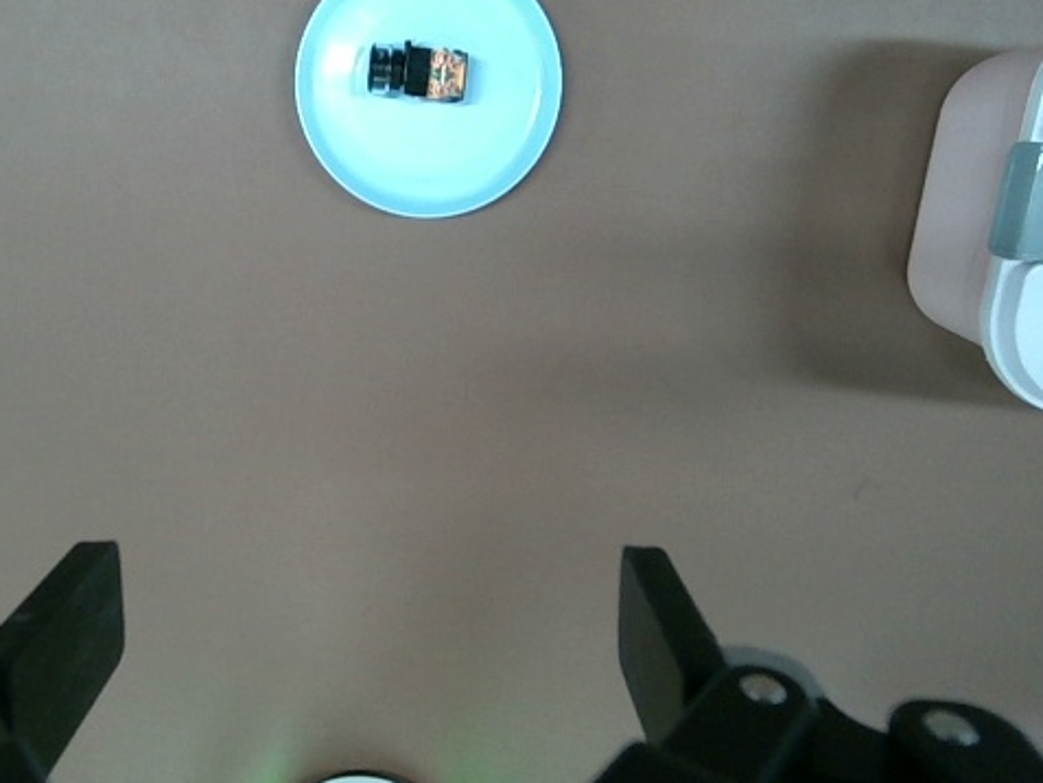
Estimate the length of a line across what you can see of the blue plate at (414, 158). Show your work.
Real size ≈ 18.5 cm
Edge pixels: (296, 82), (560, 82)
Apparent size = 560 - 296 = 264 px
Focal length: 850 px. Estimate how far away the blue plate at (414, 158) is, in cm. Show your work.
Depth = focal length × real size / apparent size = 850 × 18.5 / 264 = 59.6 cm
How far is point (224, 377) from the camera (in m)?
0.648
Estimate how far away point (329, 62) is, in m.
0.598
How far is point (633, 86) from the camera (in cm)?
60.6
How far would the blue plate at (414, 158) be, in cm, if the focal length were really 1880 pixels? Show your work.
Depth = focal length × real size / apparent size = 1880 × 18.5 / 264 = 131.7 cm
